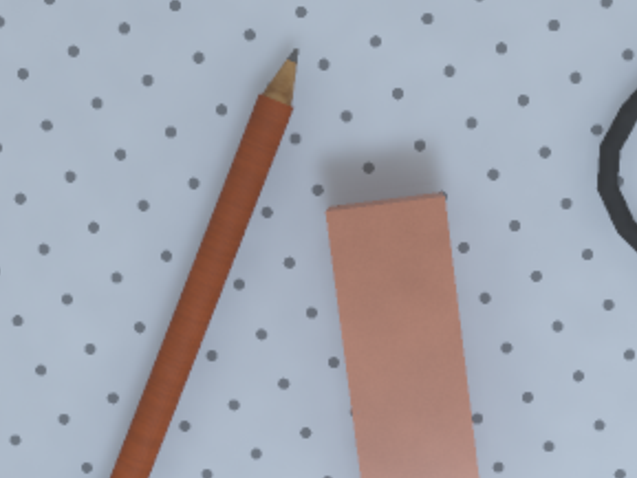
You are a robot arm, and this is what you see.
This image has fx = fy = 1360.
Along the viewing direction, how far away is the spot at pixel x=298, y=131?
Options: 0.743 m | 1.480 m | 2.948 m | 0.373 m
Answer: 0.373 m
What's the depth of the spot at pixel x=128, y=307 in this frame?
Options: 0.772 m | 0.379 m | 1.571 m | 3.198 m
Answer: 0.379 m
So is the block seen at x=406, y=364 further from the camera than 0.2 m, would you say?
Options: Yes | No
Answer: Yes
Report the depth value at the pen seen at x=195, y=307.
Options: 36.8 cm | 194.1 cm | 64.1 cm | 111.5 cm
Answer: 36.8 cm
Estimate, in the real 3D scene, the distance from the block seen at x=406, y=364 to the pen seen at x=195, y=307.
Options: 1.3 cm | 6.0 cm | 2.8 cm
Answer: 6.0 cm
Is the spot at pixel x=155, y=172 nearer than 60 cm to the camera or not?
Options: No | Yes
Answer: Yes
